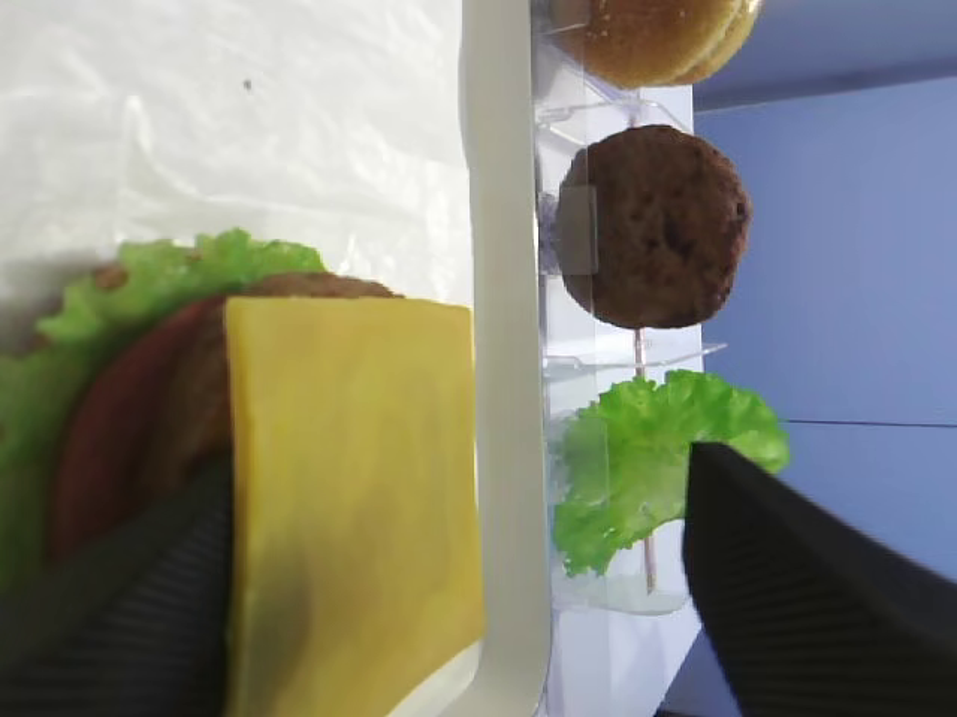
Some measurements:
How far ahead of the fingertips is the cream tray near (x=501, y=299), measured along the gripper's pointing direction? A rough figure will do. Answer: The along-axis distance from the fingertips to the cream tray near (x=501, y=299) works out to 16 cm.
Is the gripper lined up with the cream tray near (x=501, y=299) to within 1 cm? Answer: No
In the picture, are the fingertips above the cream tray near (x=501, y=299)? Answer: No.
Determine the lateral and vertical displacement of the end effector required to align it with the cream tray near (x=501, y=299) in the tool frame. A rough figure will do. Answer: To center the cream tray near (x=501, y=299) on the tool axis, the gripper moves 1 cm right and 2 cm down.
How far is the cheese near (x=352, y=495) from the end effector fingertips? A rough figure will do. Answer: Distance from the claw tips to the cheese near (x=352, y=495) is estimated at 3 cm.
